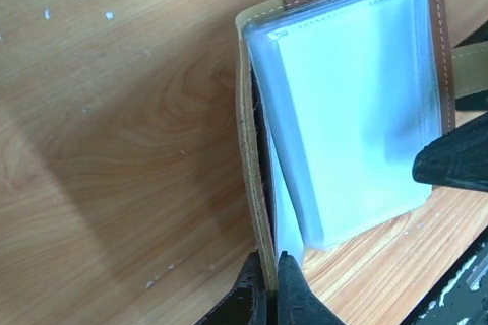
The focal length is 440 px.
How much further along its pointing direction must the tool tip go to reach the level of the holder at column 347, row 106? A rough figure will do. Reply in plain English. Still 4 cm.
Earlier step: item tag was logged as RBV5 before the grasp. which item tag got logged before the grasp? The logged item tag was RBV5.
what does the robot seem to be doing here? It seems to be gripping the edge of a wallet or card holder, maybe to open or move it.
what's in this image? A close-up of a dark gripper pinching the edge of a brown wallet-like item with clear bluish plastic sleeves, over a wood-grain surface with a few pale specks.
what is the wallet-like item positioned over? It's over a wood-grain surface.
